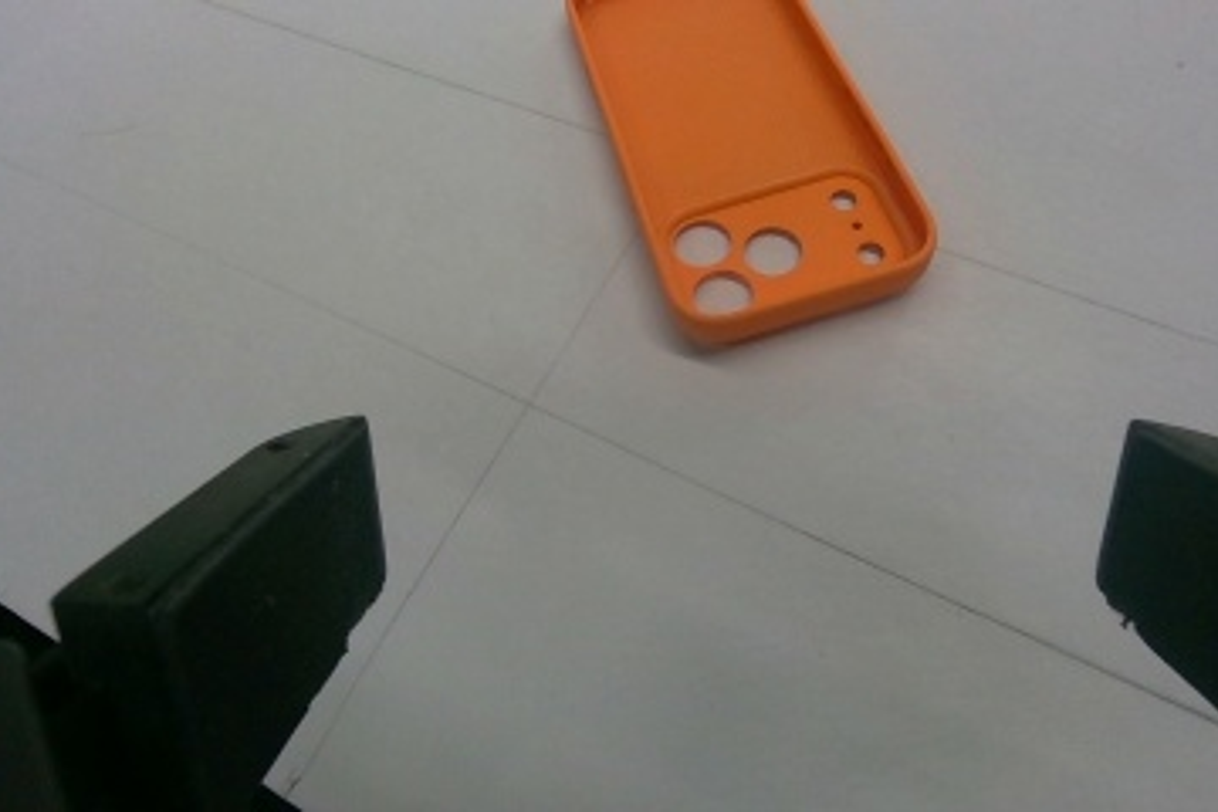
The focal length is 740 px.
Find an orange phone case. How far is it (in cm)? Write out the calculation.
Pixel: (786, 224)
Opposite edges: (630, 182), (864, 102)
Span in the image = sqrt((864 - 630)^2 + (182 - 102)^2) = 247 px
Physical span ≈ 7.6 cm
Distance = focal length * physical span / span in the image = 740 * 7.6 / 247 = 22.8 cm
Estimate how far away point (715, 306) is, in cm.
21.1
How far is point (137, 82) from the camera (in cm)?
27.2
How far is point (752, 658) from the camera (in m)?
0.172
